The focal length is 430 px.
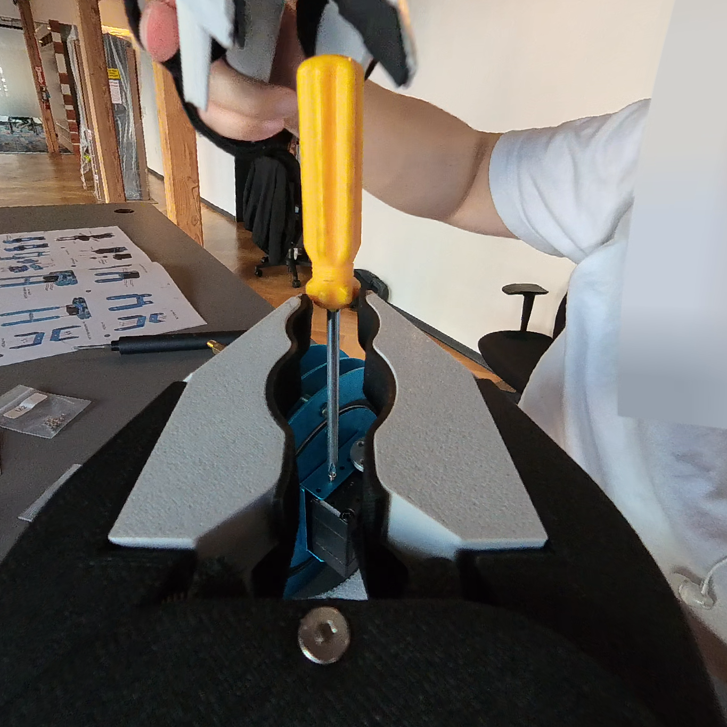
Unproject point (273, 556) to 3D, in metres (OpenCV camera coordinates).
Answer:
(-0.044, 0.093, 0.212)

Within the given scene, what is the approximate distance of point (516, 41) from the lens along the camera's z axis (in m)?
2.065

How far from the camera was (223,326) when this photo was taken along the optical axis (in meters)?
0.445

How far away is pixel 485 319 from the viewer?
2708mm

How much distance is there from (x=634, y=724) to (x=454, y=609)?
0.019m

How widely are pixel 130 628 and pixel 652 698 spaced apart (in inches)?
2.37

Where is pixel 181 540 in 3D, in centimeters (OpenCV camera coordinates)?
(-2.7, 2.6, 6.4)

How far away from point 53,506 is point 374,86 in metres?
0.350

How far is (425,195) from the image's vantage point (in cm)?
37.9

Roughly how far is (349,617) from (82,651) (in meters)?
0.031

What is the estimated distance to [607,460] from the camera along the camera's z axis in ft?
1.004

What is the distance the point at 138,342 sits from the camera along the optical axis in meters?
0.378

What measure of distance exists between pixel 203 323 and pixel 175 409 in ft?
1.273

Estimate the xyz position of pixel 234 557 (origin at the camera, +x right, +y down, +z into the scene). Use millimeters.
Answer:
(-21, 31, 70)

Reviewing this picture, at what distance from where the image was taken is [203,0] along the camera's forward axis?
106 mm

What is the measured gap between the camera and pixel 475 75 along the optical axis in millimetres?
2276

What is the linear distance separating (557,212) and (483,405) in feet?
1.058

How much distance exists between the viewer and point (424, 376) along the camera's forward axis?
9.7 cm
